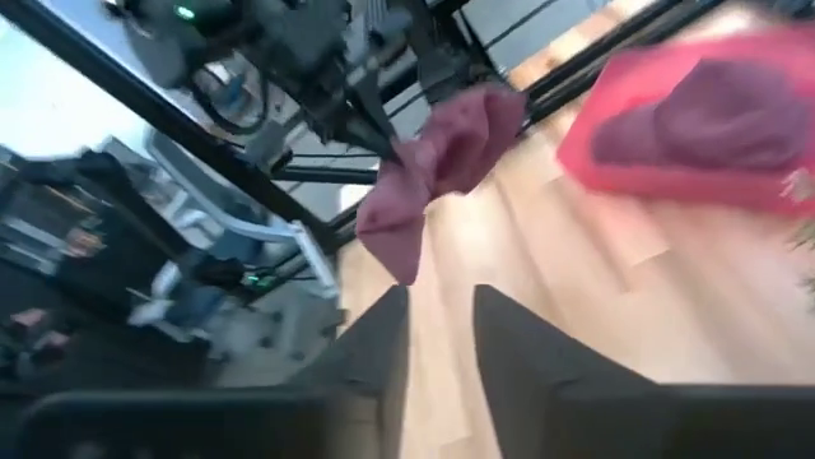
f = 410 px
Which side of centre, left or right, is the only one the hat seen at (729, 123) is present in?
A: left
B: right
B
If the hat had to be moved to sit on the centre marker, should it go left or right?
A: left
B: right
A
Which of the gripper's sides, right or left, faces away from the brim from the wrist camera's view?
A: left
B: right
A
